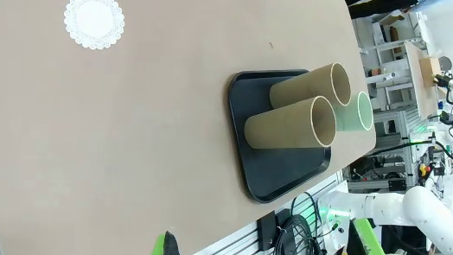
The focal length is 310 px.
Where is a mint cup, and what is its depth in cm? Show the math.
Pixel: (355, 117)
Edge pixels: (351, 96), (356, 131)
Span in the image = √((356 − 351)² + (131 − 96)²) = 35 px
Real span ≈ 7.6 cm
Distance = focal length × real span / span in the image = 310 × 7.6 / 35 = 67.3 cm
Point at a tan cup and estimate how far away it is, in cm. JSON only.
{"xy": [303, 124], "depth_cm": 49.5}
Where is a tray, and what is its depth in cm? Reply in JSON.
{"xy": [272, 172], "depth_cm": 65.5}
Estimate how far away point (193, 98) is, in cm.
52.7
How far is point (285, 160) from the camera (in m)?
0.69
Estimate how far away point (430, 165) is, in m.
2.46
